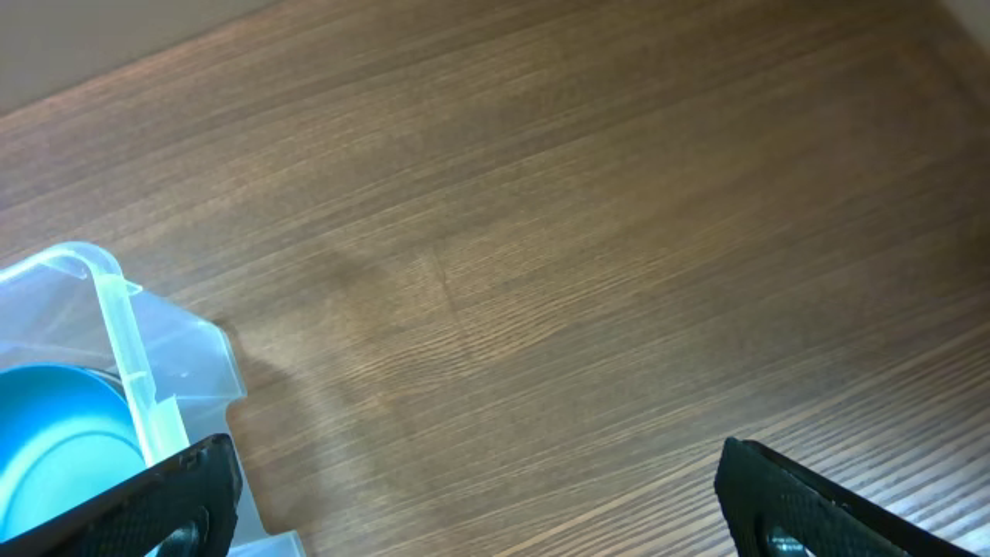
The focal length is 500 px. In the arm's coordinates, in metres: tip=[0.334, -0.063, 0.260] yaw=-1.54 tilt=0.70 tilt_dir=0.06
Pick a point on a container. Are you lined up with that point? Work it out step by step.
Container: at (84, 319)
Spot straight below the gripper: (502, 428)
Error right in the image ≈ -0.261 m
Error up in the image ≈ 0.064 m
Image right, in the arm's axes = (cos(yaw), sin(yaw)) = (cos(-1.54), sin(-1.54)) = (0.031, -1.000)
Image up, in the arm's axes = (-sin(yaw), cos(yaw)) = (1.000, 0.031)
Move = error right * image right + error up * image up = -0.261 * (0.031, -1.000) + 0.064 * (1.000, 0.031) = (0.056, 0.263) m
Goal = tip + move = (0.334, -0.063) + (0.056, 0.263) = (0.390, 0.200) m
Distance to move = sqrt(0.056^2 + 0.263^2) = 0.269 m
Lined up (within 0.02 m)? 0.269 >= 0.02, so no
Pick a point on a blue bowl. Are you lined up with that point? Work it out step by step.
Blue bowl: at (70, 449)
Spot straight below the gripper: (502, 428)
Error right in the image ≈ -0.294 m
Error up in the image ≈ -0.016 m
Image right, in the arm's axes = (cos(yaw), sin(yaw)) = (cos(-1.54), sin(-1.54)) = (0.031, -1.000)
Image up, in the arm's axes = (-sin(yaw), cos(yaw)) = (1.000, 0.031)
Move = error right * image right + error up * image up = -0.294 * (0.031, -1.000) + (-0.016) * (1.000, 0.031) = (-0.025, 0.294) m
Goal = tip + move = (0.334, -0.063) + (-0.025, 0.294) = (0.309, 0.231) m
Distance to move = sqrt((-0.025)^2 + 0.294^2) = 0.295 m
Lined up (within 0.02 m)? 0.295 >= 0.02, so no
